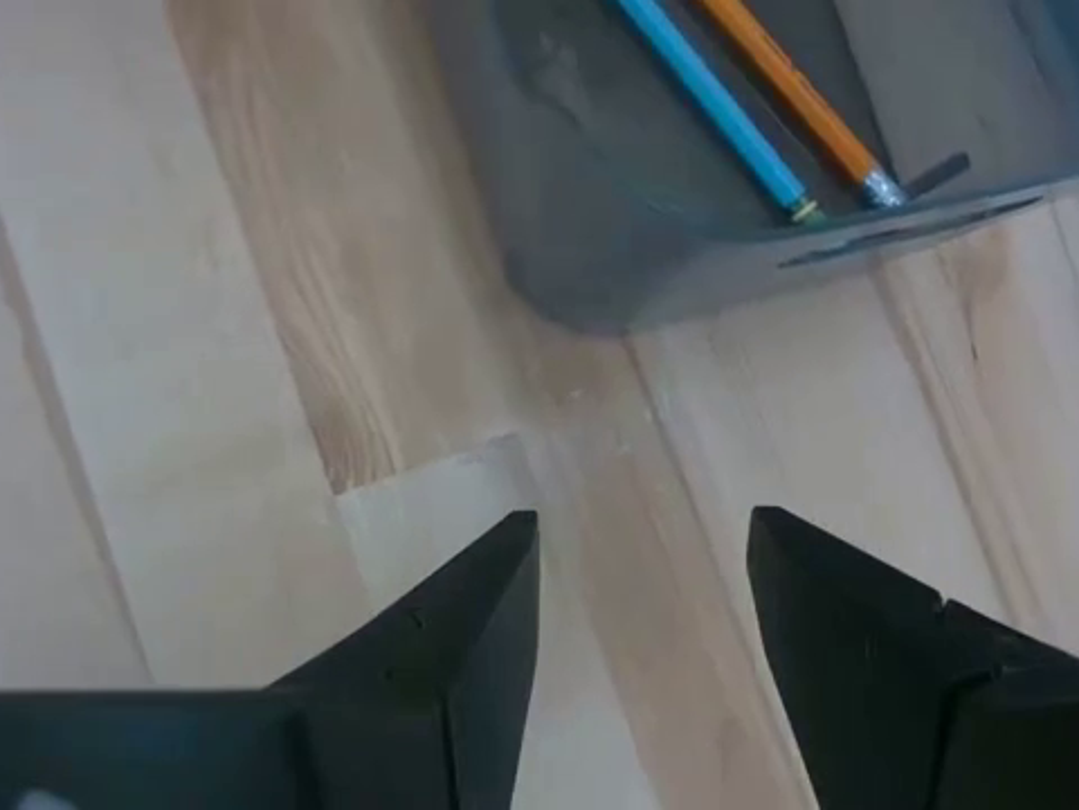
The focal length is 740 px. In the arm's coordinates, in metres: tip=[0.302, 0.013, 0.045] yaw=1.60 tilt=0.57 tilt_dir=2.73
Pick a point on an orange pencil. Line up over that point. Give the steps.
Orange pencil: pixel (828, 131)
Going straight down, the gripper lands at: (548, 531)
Error right in the image ≈ 0.080 m
Error up in the image ≈ 0.112 m
Image right, in the arm's axes = (cos(yaw), sin(yaw)) = (cos(1.60), sin(1.60)) = (-0.029, 1.000)
Image up, in the arm's axes = (-sin(yaw), cos(yaw)) = (-1.000, -0.029)
Move = error right × image right + error up × image up = 0.080 × (-0.029, 1.000) + 0.112 × (-1.000, -0.029) = (-0.114, 0.077) m
Goal = tip + move = (0.302, 0.013) + (-0.114, 0.077) = (0.188, 0.090) m
Length of the move = √((-0.114)² + 0.077²) = 0.138 m
Lined up to begin with (within 0.02 m)? 0.138 ≥ 0.02, so no
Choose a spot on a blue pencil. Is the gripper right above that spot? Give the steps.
Blue pencil: pixel (718, 102)
Going straight down, the gripper lands at: (548, 531)
Error right in the image ≈ 0.046 m
Error up in the image ≈ 0.115 m
Image right, in the arm's axes = (cos(yaw), sin(yaw)) = (cos(1.60), sin(1.60)) = (-0.029, 1.000)
Image up, in the arm's axes = (-sin(yaw), cos(yaw)) = (-1.000, -0.029)
Move = error right × image right + error up × image up = 0.046 × (-0.029, 1.000) + 0.115 × (-1.000, -0.029) = (-0.116, 0.043) m
Goal = tip + move = (0.302, 0.013) + (-0.116, 0.043) = (0.186, 0.056) m
Length of the move = √((-0.116)² + 0.043²) = 0.124 m
Lined up (within 0.02 m)? 0.124 ≥ 0.02, so no
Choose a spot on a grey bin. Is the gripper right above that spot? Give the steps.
Grey bin: pixel (1062, 91)
Going straight down, the gripper lands at: (548, 531)
Error right in the image ≈ 0.175 m
Error up in the image ≈ 0.144 m
Image right, in the arm's axes = (cos(yaw), sin(yaw)) = (cos(1.60), sin(1.60)) = (-0.029, 1.000)
Image up, in the arm's axes = (-sin(yaw), cos(yaw)) = (-1.000, -0.029)
Move = error right × image right + error up × image up = 0.175 × (-0.029, 1.000) + 0.144 × (-1.000, -0.029) = (-0.149, 0.171) m
Goal = tip + move = (0.302, 0.013) + (-0.149, 0.171) = (0.153, 0.184) m
Length of the move = √((-0.149)² + 0.171²) = 0.227 m
Lined up (within 0.02 m)? 0.227 ≥ 0.02, so no
